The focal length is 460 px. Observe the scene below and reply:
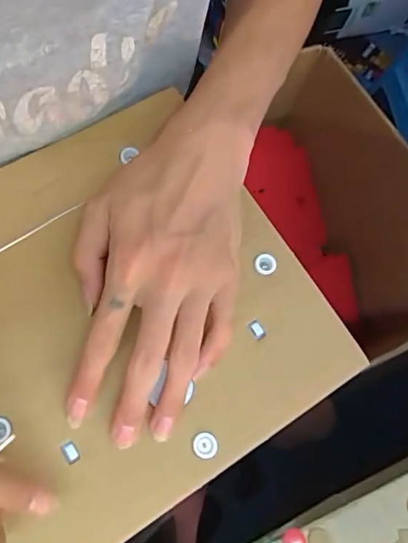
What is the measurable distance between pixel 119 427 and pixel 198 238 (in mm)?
107

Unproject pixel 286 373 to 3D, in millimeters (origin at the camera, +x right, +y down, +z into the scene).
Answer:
(45, 57, 272)

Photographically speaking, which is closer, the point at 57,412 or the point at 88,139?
the point at 57,412

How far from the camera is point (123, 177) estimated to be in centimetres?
25.2

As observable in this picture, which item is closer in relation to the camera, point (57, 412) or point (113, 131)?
point (57, 412)

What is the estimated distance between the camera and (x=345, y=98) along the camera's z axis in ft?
3.863

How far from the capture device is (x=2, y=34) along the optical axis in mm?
184

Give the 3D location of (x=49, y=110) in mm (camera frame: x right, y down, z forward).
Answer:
(-91, -94, 254)

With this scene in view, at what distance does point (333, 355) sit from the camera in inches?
11.05

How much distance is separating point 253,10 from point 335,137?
97.4 cm

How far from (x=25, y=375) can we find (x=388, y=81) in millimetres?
1408

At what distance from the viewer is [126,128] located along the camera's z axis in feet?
0.988

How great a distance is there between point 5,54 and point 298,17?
0.210 metres

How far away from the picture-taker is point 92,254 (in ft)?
0.813

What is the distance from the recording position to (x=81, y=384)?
238mm

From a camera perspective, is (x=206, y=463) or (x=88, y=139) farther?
(x=88, y=139)

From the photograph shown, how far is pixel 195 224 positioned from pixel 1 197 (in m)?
0.125

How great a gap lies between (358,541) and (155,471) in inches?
5.61

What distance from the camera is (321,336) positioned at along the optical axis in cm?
28.4

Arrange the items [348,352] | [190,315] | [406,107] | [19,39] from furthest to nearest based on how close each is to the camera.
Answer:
[406,107]
[348,352]
[190,315]
[19,39]

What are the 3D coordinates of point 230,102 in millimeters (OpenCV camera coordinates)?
(15, -100, 265)

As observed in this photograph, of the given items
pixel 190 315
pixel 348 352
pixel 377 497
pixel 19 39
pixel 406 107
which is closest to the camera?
pixel 19 39

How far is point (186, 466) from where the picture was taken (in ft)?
0.828
